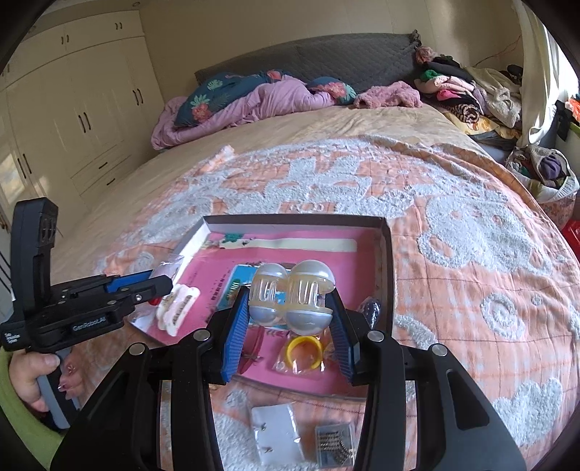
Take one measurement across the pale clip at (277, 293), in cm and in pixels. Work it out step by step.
Actual size ≈ 3.9 cm
Opposite edges: (250, 291), (324, 299)
Size in the image = √((324 - 250)² + (299 - 291)²) = 74 px
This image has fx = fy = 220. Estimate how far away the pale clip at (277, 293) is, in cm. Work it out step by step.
Distance from the camera = focal length · actual size / size in the image = 220 · 3.9 / 74 = 11.6 cm
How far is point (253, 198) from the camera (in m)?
0.454
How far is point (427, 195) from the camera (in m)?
0.357
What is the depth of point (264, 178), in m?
0.529
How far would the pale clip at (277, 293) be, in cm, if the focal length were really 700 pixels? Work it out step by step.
Distance from the camera = focal length · actual size / size in the image = 700 · 3.9 / 74 = 36.9 cm
